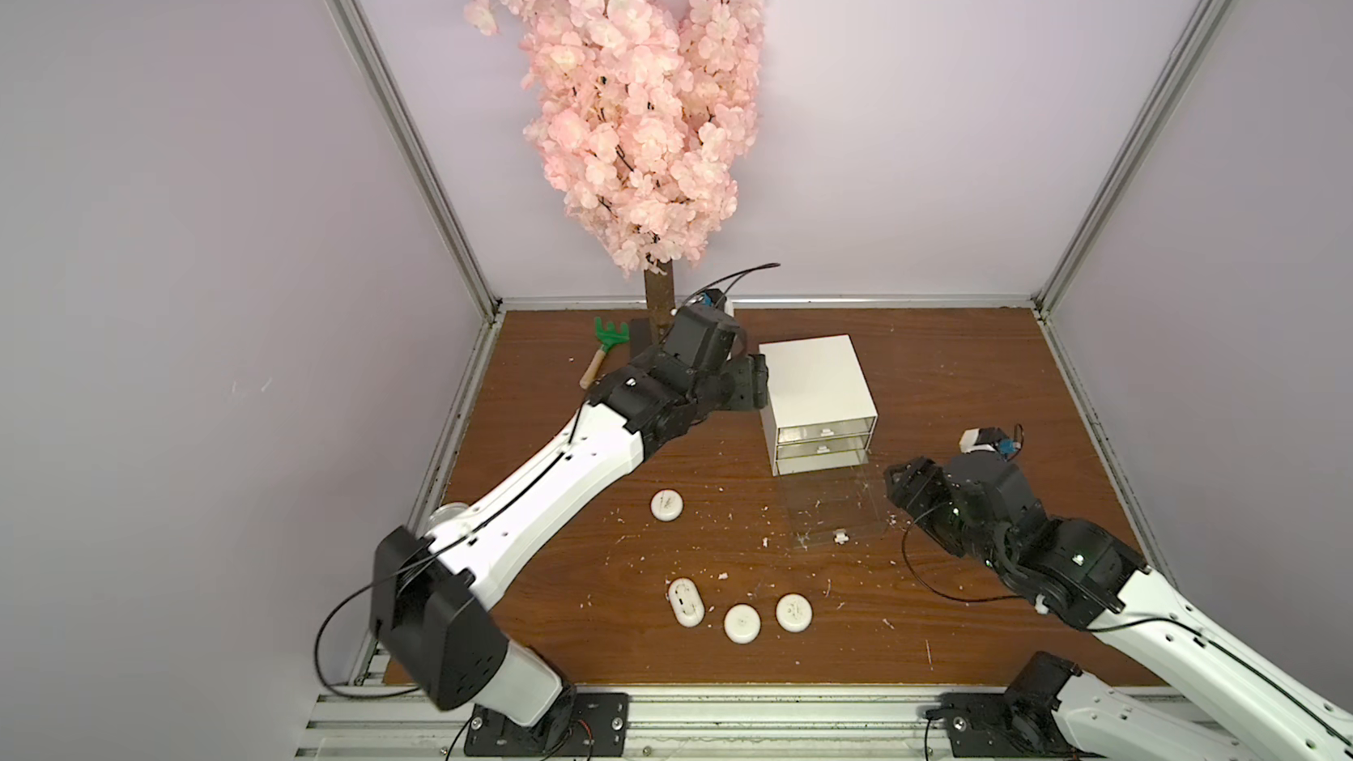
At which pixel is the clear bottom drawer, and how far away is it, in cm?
(822, 510), 93.9 cm
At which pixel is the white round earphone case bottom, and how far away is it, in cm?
(742, 622), 81.2 cm
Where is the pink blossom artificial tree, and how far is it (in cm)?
(643, 116), 66.6 cm
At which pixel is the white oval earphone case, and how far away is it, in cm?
(687, 601), 83.0 cm
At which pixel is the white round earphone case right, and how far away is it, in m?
(794, 609), 0.820 m
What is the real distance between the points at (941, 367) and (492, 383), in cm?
85.8
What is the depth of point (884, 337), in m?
1.206
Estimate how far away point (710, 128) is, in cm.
67.3
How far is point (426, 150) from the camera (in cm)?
100.0
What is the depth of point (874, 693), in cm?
78.2
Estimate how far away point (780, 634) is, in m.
0.817
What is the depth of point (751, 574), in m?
0.876
